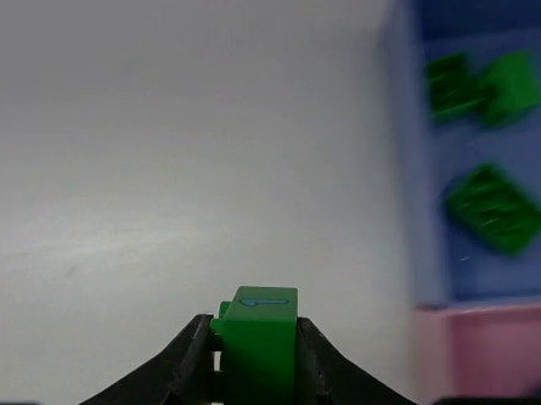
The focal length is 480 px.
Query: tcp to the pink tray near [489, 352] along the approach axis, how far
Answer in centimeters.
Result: roughly 5.9 cm
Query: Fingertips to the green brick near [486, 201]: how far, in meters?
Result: roughly 0.183 m
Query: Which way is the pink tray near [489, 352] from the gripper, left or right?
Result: right
